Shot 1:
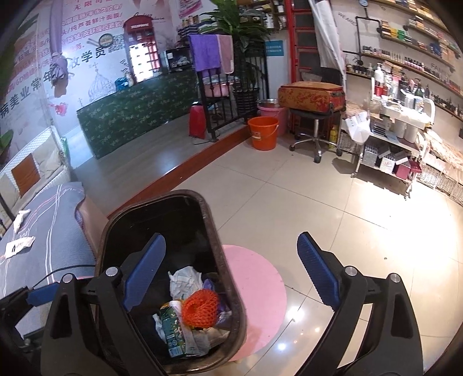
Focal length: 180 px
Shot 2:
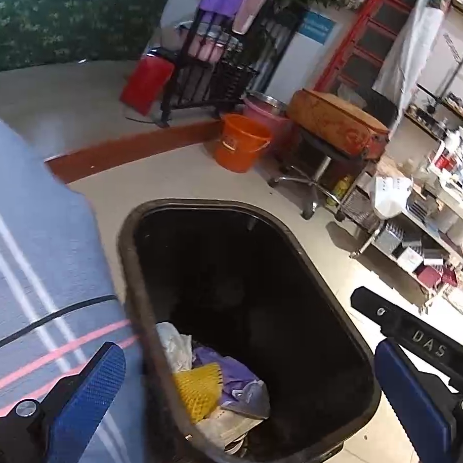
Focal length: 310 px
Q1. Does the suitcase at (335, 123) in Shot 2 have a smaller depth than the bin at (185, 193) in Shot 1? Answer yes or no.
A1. No

